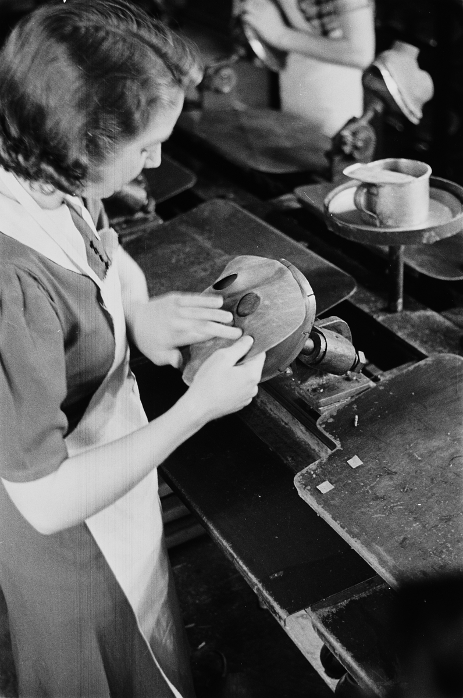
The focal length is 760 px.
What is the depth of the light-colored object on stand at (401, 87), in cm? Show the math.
Opposite edges: (379, 54), (419, 122)
True size ≈ 21.0 cm
Size in pixels = √((419 - 379)² + (122 - 54)²) = 79 px
Distance from the camera = focal length · true size / size in pixels = 760 · 21.0 / 79 = 202.0 cm
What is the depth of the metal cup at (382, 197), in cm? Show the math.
Opposite edges: (343, 173), (431, 173)
True size ≈ 20.1 cm
Size in pixels = 431 - 343 = 88 px
Distance from the camera = focal length · true size / size in pixels = 760 · 20.1 / 88 = 173.6 cm
